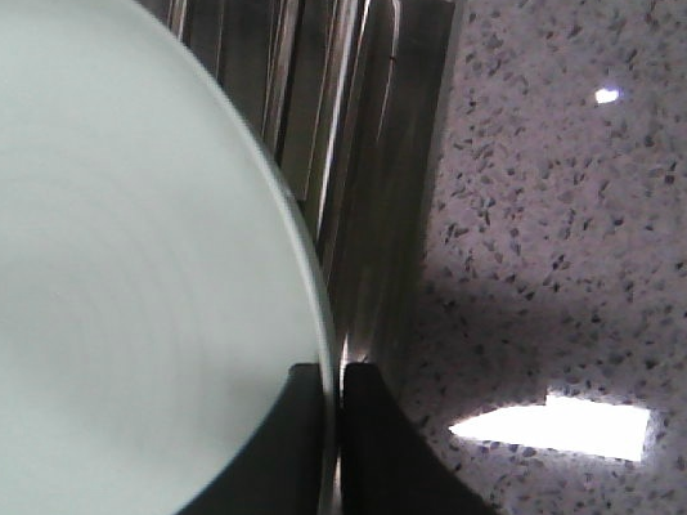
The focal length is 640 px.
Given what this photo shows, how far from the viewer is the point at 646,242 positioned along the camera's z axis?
150 millimetres

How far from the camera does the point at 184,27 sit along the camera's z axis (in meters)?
0.16

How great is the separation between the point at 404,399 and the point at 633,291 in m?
0.08

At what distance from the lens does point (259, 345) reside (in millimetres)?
128

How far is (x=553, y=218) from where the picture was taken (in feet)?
0.49

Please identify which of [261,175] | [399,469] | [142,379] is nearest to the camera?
[399,469]

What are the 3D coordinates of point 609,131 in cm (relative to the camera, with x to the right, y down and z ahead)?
(6.2, -2.9, 15.0)

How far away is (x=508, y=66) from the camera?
153mm

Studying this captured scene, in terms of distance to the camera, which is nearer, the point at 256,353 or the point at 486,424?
the point at 256,353

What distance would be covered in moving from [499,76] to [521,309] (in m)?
0.06

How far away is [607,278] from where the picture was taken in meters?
0.15

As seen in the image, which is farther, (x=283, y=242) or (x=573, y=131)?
(x=573, y=131)

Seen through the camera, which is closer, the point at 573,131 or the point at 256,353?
the point at 256,353

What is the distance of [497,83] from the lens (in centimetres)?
15.3

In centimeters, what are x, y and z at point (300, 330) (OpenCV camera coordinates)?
(-0.8, 1.4, 12.3)

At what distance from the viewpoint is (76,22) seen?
4.94 inches

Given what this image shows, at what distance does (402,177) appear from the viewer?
0.17 metres

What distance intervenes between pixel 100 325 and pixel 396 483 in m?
0.08

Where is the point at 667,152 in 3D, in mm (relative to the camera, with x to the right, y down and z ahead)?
(75, -25, 151)

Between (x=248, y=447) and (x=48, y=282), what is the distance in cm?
8.0

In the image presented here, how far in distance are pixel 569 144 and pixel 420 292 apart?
4.9 centimetres

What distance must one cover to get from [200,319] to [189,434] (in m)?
0.03

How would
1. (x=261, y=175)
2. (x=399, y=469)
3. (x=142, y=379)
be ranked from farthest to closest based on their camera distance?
1. (x=142, y=379)
2. (x=261, y=175)
3. (x=399, y=469)
